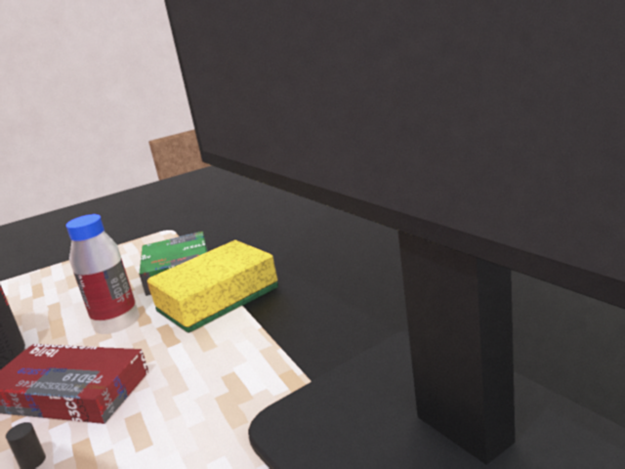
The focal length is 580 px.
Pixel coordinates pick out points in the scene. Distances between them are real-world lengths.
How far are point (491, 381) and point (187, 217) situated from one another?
592 millimetres

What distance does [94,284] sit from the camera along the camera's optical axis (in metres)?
0.531

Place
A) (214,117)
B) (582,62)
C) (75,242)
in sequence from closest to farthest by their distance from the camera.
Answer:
(582,62)
(214,117)
(75,242)

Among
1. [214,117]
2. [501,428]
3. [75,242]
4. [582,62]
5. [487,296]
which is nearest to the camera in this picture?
[582,62]

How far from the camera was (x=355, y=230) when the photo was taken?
2.266ft

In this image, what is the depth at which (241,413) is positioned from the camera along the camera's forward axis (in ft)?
1.366

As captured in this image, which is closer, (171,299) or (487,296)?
(487,296)

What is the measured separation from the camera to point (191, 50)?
43.8cm

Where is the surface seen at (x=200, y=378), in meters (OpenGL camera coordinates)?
(-0.089, -0.114, -0.463)

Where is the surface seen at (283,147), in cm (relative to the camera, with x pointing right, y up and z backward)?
(-1.8, 5.6, -37.3)

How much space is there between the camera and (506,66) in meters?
0.215

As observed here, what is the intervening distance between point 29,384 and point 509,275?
366mm

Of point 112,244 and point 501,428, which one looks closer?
point 501,428

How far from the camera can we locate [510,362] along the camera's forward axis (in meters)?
0.316

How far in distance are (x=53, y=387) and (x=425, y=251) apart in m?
0.307

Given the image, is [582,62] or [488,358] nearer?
[582,62]

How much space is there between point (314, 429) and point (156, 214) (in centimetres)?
55.7

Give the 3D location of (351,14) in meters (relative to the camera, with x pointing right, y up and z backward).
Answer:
(0.018, 0.104, -0.276)

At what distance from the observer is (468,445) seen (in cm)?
33.6

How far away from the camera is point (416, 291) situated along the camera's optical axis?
32.6cm

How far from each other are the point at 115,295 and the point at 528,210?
0.417 metres

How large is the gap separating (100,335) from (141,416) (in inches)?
5.78

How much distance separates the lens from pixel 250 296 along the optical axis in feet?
1.854
